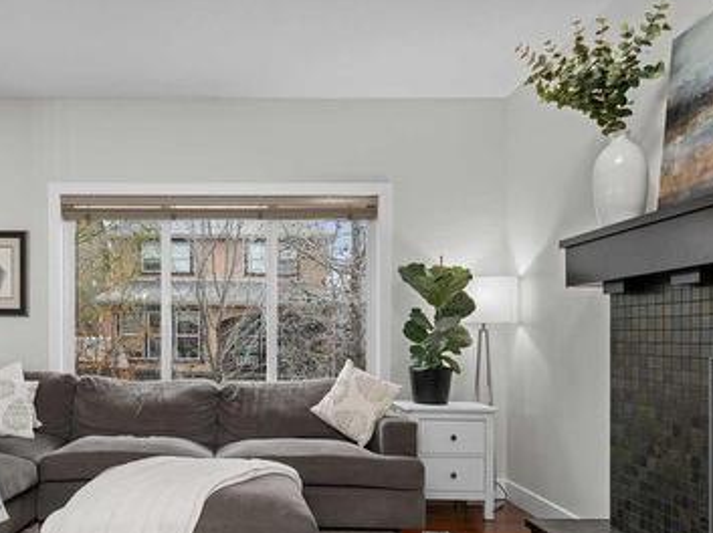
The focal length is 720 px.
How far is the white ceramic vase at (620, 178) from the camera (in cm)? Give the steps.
Edges: (620, 131), (620, 222)
Physical size: about 38.4 cm
Apparent size = 222 - 131 = 91 px
Depth = focal length * physical size / apparent size = 720 * 38.4 / 91 = 303.8 cm
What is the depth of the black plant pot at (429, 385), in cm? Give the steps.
Edges: (409, 376), (452, 376)
Physical size: about 27.3 cm
Apparent size = 452 - 409 = 43 px
Depth = focal length * physical size / apparent size = 720 * 27.3 / 43 = 457.1 cm
